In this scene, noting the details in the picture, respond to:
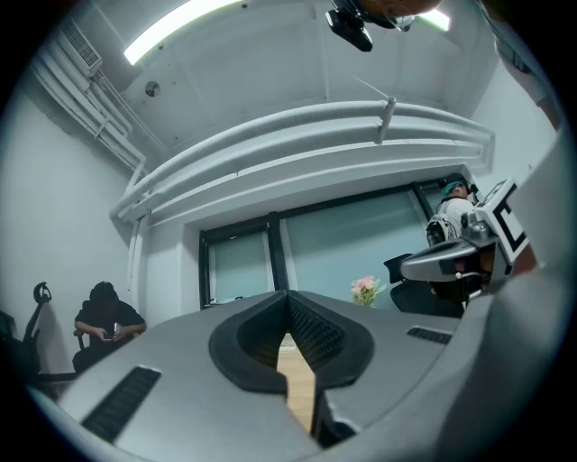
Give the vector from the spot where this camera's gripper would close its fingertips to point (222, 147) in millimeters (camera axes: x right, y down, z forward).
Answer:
(-456, -612, 696)

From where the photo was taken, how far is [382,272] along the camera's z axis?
109.7 centimetres

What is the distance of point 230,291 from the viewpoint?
130.0cm

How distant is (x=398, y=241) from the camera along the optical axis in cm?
115.2

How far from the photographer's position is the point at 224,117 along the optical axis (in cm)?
154.7

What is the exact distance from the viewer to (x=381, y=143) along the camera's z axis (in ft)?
3.197

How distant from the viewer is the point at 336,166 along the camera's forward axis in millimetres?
1158

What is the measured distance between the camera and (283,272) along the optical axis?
117.3 centimetres

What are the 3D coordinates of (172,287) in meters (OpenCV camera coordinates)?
(-1.120, 0.577, 1.036)

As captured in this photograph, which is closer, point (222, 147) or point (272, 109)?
point (222, 147)

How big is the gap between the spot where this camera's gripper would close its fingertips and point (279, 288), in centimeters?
112.2

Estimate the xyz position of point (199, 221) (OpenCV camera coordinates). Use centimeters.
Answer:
(-92.0, -7.3, 128.7)

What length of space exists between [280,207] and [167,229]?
4.471ft

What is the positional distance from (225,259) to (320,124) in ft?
5.150

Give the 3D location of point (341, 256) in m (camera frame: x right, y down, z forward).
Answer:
(0.509, 0.267, 1.223)

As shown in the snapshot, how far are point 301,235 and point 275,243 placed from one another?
0.919 ft

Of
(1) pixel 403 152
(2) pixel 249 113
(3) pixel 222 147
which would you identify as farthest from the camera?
(2) pixel 249 113

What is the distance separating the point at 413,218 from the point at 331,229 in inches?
38.02

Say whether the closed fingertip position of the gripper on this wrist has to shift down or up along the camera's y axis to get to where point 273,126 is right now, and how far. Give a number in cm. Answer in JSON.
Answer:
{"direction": "up", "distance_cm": 70.2}

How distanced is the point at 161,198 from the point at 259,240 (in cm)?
111.3

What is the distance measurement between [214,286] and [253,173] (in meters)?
1.258

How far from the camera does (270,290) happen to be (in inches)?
48.88

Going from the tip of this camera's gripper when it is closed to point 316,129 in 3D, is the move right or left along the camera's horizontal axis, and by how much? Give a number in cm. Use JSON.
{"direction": "right", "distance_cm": 21.1}

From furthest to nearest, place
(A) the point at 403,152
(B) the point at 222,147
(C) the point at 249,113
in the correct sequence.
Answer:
(C) the point at 249,113 > (A) the point at 403,152 > (B) the point at 222,147

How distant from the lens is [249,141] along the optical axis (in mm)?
927

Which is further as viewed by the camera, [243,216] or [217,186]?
[243,216]

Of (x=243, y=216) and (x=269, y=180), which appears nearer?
(x=269, y=180)
